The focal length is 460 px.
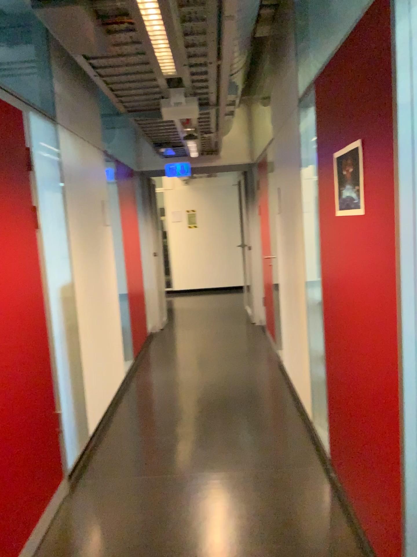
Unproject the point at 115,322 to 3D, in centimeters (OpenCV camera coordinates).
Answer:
(-87, 47, 438)

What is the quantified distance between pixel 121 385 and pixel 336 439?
2.53m

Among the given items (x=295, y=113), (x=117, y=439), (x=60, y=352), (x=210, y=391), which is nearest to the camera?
(x=60, y=352)

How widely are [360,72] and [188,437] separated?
250cm

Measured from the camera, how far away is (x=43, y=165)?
269cm

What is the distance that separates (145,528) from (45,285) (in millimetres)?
1374

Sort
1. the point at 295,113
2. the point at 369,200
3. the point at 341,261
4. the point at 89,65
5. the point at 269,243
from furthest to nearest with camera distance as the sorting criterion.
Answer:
1. the point at 269,243
2. the point at 295,113
3. the point at 89,65
4. the point at 341,261
5. the point at 369,200

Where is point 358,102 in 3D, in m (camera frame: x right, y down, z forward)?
(0.53, -0.60, 1.64)

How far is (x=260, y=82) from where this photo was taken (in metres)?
3.57

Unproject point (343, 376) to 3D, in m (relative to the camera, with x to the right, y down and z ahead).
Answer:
(0.61, 0.47, 2.09)

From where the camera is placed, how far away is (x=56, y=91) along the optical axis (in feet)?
10.2

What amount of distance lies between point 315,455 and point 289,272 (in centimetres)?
123

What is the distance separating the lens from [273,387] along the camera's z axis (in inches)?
158

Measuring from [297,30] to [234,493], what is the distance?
2839 millimetres

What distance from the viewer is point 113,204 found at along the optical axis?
482cm

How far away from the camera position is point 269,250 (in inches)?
178

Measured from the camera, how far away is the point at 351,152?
1.74 metres

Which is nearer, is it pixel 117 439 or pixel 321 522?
pixel 321 522

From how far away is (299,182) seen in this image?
294 cm

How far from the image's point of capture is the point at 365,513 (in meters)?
1.83

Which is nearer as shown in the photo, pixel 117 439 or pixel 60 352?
pixel 60 352

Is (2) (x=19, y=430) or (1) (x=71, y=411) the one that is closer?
(2) (x=19, y=430)

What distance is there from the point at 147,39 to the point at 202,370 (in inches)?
129
